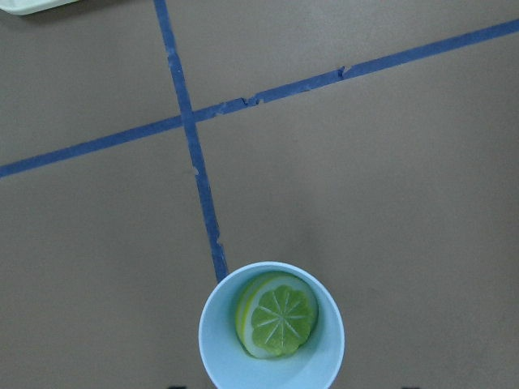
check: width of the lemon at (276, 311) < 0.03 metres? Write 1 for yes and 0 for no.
0
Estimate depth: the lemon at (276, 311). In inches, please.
10.0
